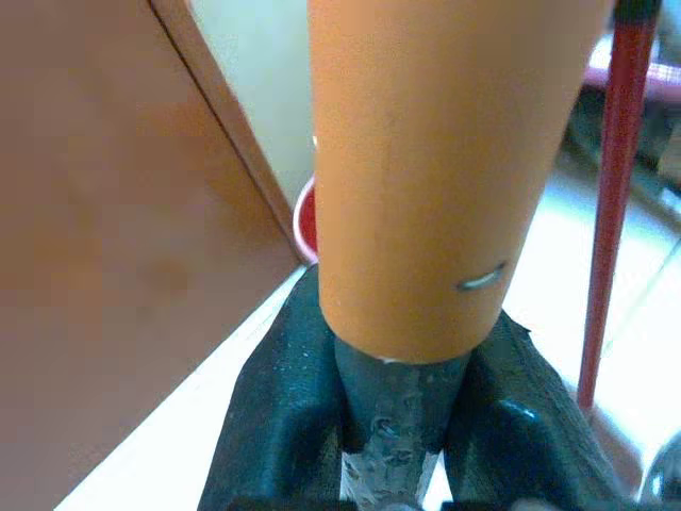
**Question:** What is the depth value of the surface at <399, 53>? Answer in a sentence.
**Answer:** The surface at <399, 53> sits 4.5 centimetres from the camera.

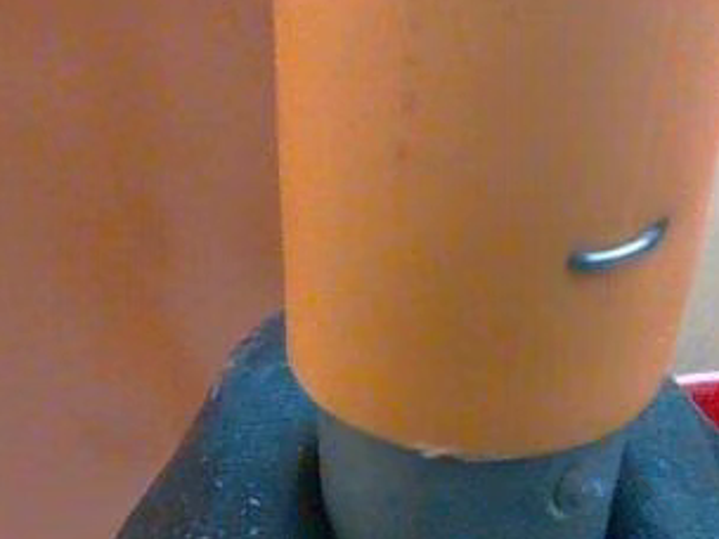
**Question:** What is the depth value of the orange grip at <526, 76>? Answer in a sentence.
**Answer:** The orange grip at <526, 76> sits 5.4 centimetres from the camera.

